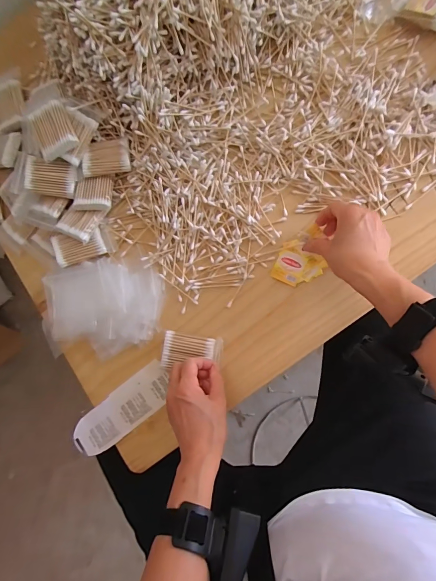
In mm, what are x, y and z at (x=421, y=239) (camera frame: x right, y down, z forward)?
(266, -67, 422)

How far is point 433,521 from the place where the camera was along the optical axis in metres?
0.343

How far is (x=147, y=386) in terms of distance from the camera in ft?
1.554

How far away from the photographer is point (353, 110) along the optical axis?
440mm

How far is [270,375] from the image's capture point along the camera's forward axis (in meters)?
0.441

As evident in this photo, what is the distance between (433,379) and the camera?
29.0cm

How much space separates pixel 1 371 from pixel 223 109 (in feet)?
3.603

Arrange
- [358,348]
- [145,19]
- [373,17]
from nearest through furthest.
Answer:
[358,348] → [145,19] → [373,17]

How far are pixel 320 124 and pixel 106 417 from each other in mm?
519

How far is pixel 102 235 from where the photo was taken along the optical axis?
0.494 metres

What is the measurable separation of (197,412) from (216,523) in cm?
10.6

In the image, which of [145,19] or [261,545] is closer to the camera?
[261,545]

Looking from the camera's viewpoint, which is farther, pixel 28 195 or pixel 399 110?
pixel 28 195

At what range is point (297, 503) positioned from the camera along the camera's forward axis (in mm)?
374

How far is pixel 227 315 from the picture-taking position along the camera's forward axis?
0.461m

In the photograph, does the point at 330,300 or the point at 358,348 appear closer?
the point at 358,348

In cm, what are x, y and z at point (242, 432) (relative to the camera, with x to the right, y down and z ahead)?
(6.9, 39.6, 90.0)

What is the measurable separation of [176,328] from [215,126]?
303mm

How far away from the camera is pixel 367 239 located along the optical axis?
344 millimetres

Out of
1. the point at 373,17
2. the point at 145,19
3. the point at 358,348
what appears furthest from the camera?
the point at 373,17

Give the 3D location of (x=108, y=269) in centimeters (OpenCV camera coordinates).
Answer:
(-16.2, -3.1, 47.7)

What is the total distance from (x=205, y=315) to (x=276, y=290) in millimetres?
108

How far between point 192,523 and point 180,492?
31 mm
